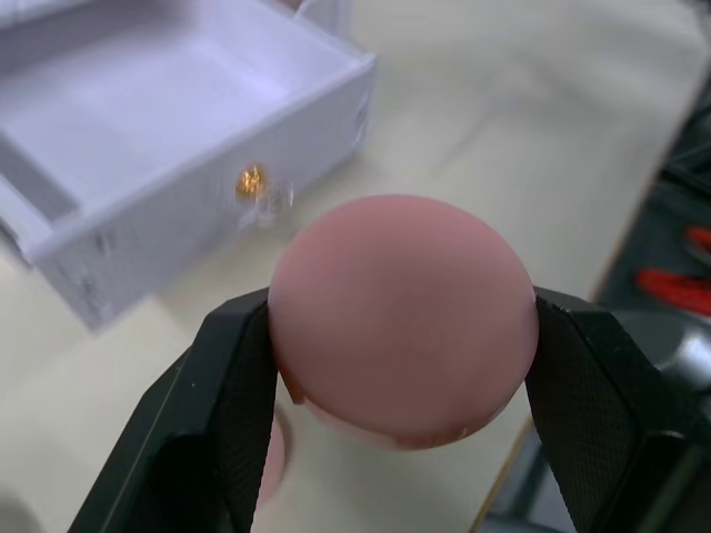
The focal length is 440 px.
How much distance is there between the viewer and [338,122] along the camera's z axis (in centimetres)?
18.7

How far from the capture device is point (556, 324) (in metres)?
0.081

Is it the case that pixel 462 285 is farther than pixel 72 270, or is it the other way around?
pixel 72 270

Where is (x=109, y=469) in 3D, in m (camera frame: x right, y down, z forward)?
(-0.035, 0.029, 0.061)

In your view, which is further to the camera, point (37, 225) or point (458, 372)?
point (37, 225)

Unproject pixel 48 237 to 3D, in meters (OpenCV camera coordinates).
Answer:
(-0.082, -0.007, 0.116)

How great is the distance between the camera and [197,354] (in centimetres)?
7.2

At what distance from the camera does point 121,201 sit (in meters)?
0.126

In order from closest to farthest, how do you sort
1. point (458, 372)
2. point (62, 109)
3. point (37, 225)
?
point (458, 372)
point (37, 225)
point (62, 109)

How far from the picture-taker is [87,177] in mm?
185

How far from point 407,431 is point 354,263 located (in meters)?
0.034

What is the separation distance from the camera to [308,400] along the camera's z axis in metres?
0.079

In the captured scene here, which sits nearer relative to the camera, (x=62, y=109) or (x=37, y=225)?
(x=37, y=225)

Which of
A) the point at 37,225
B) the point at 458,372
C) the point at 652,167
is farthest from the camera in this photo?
the point at 652,167

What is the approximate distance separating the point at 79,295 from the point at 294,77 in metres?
0.135

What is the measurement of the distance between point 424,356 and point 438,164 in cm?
25.6

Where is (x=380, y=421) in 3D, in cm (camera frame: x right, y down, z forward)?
(0.4, 2.7, 7.5)

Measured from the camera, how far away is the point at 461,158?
32.3 centimetres

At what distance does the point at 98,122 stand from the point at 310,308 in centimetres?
17.9

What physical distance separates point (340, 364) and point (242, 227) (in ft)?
0.356

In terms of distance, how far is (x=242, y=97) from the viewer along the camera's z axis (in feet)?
0.715

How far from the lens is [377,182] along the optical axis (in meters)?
0.298
